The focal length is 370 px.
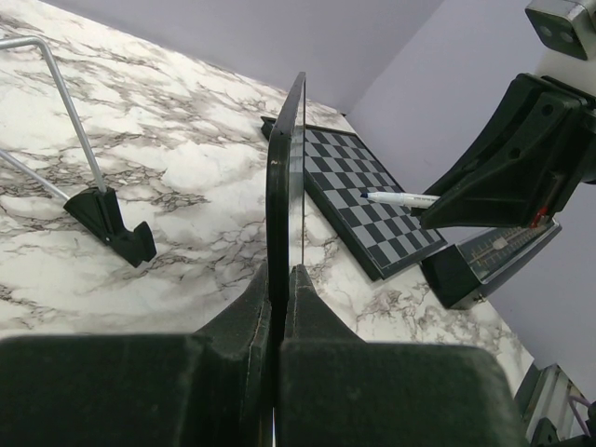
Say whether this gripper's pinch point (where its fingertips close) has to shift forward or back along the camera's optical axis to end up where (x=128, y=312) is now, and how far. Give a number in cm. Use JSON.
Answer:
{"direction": "forward", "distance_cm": 11.9}

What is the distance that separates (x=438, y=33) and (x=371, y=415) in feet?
3.162

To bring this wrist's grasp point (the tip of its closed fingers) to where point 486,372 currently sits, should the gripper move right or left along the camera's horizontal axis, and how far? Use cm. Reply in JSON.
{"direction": "right", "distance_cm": 2.3}

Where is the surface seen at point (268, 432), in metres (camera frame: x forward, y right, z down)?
(0.080, -0.007, 0.045)

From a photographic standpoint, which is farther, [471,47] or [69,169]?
[471,47]

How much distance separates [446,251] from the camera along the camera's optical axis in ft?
1.985

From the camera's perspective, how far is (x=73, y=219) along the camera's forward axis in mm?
289

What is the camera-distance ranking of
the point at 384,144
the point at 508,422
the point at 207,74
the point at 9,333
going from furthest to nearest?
the point at 384,144 → the point at 207,74 → the point at 9,333 → the point at 508,422

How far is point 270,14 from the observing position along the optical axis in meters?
0.642

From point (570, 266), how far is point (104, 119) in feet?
2.624

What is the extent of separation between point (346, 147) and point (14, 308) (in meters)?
0.610

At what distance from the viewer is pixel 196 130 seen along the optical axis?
47.9 centimetres

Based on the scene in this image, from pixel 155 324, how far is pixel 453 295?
47.0 cm

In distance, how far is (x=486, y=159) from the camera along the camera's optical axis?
0.909 feet

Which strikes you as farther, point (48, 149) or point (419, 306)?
point (419, 306)

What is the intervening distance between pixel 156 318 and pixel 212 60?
0.529 m

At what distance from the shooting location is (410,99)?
871 mm

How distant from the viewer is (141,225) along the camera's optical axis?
297 millimetres

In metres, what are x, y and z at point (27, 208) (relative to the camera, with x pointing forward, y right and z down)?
(0.273, -0.206, -0.015)

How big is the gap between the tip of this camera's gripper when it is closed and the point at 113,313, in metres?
0.176

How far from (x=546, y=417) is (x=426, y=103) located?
654 mm

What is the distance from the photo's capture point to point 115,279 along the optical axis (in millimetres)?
278

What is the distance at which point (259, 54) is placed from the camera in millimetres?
696

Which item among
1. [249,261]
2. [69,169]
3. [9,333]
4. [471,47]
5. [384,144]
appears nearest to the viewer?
[9,333]

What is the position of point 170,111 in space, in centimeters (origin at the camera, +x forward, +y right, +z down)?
(47.3, -16.9, -15.2)

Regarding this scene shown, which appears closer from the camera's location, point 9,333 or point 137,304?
point 9,333

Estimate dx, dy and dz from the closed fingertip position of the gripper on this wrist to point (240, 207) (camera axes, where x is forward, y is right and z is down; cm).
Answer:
(28.3, -6.4, -4.3)
